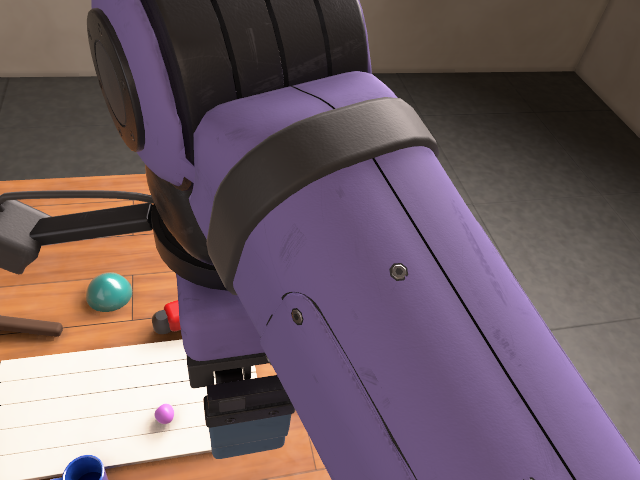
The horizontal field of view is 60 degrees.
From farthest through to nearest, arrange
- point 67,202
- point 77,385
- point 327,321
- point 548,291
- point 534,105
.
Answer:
1. point 534,105
2. point 548,291
3. point 67,202
4. point 77,385
5. point 327,321

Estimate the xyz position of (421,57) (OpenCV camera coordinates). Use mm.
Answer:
(682, -1226, 3697)

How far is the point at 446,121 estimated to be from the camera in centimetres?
340.9

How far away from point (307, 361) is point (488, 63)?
410.2cm

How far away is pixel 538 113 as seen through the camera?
3.60 meters

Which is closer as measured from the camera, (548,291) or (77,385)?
(77,385)

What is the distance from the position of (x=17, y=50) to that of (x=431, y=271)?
3592 millimetres

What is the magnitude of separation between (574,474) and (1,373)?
120.7 centimetres

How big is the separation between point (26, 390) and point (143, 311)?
274 millimetres

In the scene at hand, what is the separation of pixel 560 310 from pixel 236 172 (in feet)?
8.53

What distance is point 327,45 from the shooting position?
163mm

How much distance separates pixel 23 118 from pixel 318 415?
129.95 inches

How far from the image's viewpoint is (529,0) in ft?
11.68

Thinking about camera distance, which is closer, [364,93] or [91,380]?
[364,93]

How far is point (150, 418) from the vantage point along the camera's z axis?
105.9 centimetres

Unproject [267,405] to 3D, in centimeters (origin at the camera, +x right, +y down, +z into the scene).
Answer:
(-2.4, 7.6, 25.1)

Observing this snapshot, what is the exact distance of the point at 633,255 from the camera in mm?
2772

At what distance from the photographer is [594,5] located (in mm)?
3693

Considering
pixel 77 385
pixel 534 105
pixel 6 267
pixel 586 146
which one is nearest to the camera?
pixel 6 267

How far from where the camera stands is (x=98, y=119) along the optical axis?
3.02m

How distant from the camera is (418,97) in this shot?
11.689 feet

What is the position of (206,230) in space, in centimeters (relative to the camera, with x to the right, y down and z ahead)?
(-3.5, -0.3, 16.9)

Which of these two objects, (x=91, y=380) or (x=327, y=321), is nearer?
(x=327, y=321)
